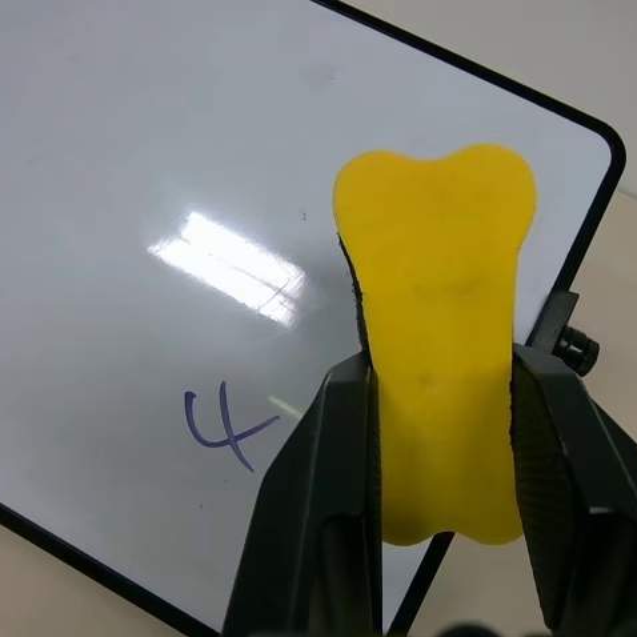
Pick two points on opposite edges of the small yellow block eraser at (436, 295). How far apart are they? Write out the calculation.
True span: about 6.6 cm
Edge pixels: (435, 159), (440, 530)
Apparent span = sqrt((440 - 435)^2 + (530 - 159)^2) = 371 px
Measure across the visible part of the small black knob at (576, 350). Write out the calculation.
True span: about 1.3 cm
Edge pixels: (560, 339), (595, 363)
Apparent span = sqrt((595 - 560)^2 + (363 - 339)^2) = 42 px
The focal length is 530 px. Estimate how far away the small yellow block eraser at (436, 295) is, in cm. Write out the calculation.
Depth = focal length * true span / apparent span = 530 * 6.6 / 371 = 9.4 cm
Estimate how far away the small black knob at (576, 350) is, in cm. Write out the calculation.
Depth = focal length * true span / apparent span = 530 * 1.3 / 42 = 16.4 cm
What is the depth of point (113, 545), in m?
0.148
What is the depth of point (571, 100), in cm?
18.1
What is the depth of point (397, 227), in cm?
9.2
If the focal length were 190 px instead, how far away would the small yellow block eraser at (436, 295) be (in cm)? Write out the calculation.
Depth = focal length * true span / apparent span = 190 * 6.6 / 371 = 3.4 cm
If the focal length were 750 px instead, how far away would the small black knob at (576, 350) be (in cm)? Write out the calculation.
Depth = focal length * true span / apparent span = 750 * 1.3 / 42 = 23.2 cm
